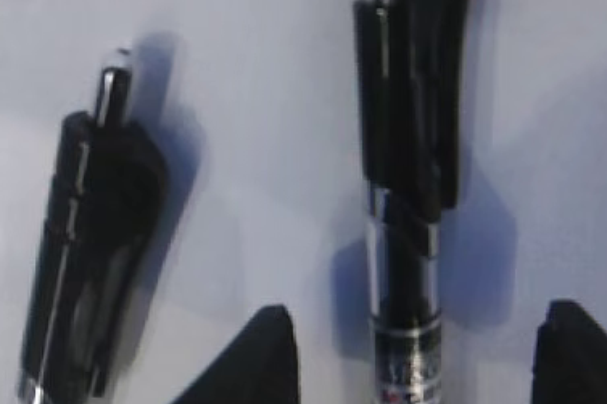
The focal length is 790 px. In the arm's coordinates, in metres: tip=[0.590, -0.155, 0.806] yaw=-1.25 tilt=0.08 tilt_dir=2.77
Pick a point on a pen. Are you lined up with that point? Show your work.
Pen: at (404, 206)
Spot straight below the gripper: (411, 326)
Gap right in the image ≈ -0.001 m
Gap up in the image ≈ 0.020 m
Image right, in the arm's axes = (cos(yaw), sin(yaw)) = (cos(-1.25), sin(-1.25)) = (0.315, -0.949)
Image up, in the arm's axes = (-sin(yaw), cos(yaw)) = (0.949, 0.315)
Move = gap right × image right + gap up × image up = -0.001 × (0.315, -0.949) + 0.020 × (0.949, 0.315) = (0.019, 0.007) m
Goal = tip + move = (0.590, -0.155) + (0.019, 0.007) = (0.609, -0.148) m
Distance to move = √(0.019² + 0.007²) = 0.02025 m
Lined up (within 0.02 m)? 0.02025 ≥ 0.02, so no
